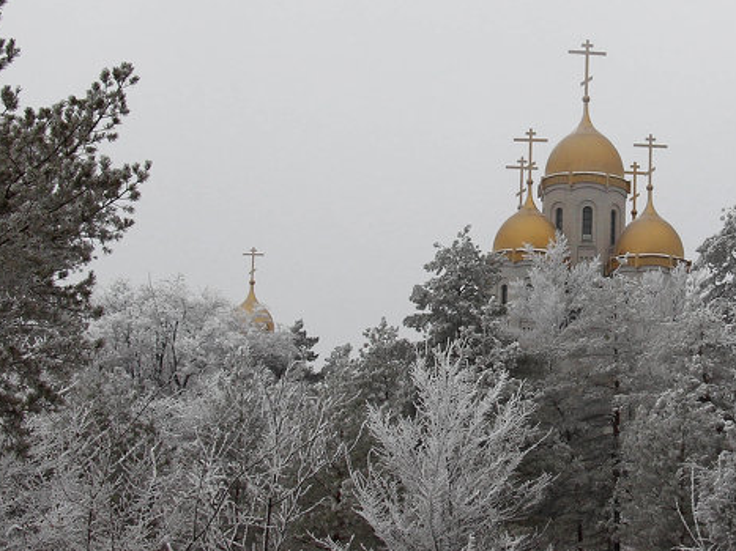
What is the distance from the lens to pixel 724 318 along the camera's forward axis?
26627 mm

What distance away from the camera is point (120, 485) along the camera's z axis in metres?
11.3

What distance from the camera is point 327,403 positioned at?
20.6 meters

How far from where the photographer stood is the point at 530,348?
90.6 feet

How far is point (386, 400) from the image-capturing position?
2776 centimetres

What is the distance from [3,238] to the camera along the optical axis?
361 inches

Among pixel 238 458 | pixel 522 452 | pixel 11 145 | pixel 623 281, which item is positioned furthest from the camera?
pixel 623 281

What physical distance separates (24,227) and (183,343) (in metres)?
25.5

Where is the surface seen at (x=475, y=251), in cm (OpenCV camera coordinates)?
(256, -58, 2894)

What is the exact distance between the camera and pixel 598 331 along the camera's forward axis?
91.6 feet

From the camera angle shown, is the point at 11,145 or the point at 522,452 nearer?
the point at 11,145

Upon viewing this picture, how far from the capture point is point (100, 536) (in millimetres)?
10940

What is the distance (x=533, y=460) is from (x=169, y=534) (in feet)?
51.5

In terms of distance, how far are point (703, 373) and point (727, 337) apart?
189 centimetres

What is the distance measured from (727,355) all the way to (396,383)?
7.60 metres

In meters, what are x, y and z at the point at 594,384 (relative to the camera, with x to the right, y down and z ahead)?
(5.25, 2.54, 27.85)

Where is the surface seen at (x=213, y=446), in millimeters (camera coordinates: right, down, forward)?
(-1523, 1744, 12882)

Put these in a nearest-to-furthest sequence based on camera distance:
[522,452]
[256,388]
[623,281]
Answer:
[256,388] < [522,452] < [623,281]

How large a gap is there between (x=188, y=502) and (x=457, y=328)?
55.1 feet

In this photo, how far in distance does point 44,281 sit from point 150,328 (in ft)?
82.4

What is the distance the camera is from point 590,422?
90.2ft

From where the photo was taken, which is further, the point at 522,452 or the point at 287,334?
the point at 287,334

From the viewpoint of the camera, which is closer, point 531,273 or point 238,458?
point 238,458
